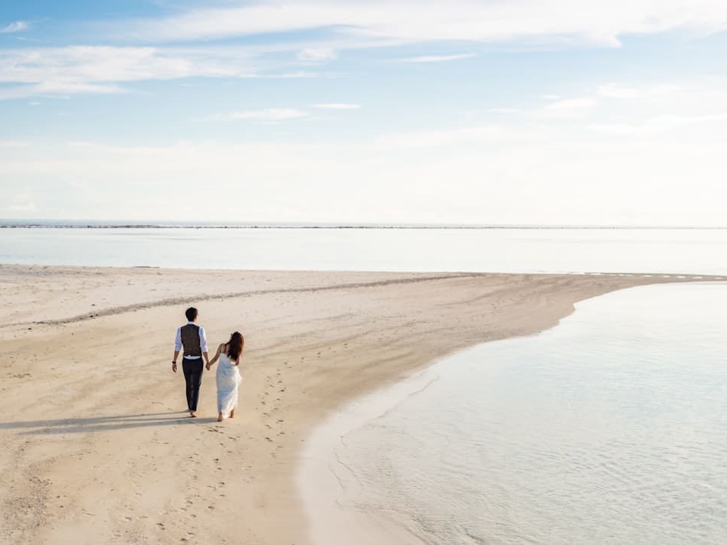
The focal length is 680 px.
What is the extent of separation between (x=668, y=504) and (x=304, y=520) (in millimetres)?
5541

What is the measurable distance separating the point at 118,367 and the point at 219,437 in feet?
20.5

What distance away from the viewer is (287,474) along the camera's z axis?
431 inches

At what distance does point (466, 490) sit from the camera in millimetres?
10700

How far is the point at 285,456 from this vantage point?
1181 centimetres

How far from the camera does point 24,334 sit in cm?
2125

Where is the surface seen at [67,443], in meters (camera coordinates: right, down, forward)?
(-5.05, 2.93, 11.52)

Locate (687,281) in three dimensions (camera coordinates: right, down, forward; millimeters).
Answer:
(23638, 642, 49997)

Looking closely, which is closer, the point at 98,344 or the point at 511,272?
the point at 98,344

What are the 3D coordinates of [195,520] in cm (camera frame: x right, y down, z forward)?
(-220, 324, 885)

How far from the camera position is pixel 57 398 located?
14292 mm

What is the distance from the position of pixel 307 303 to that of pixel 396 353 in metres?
10.5

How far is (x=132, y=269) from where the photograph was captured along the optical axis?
48014 millimetres

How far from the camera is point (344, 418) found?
14456 mm

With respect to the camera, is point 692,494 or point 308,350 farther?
point 308,350

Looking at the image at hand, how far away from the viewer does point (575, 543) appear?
897 centimetres

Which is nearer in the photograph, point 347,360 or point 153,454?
point 153,454

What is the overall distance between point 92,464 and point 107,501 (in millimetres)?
1600

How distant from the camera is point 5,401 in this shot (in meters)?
13.9

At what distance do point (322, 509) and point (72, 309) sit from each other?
66.7ft

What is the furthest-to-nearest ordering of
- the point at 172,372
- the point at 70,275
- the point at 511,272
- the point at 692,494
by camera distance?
the point at 511,272
the point at 70,275
the point at 172,372
the point at 692,494

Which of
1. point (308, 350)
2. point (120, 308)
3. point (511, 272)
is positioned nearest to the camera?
point (308, 350)

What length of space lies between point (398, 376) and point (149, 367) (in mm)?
6581
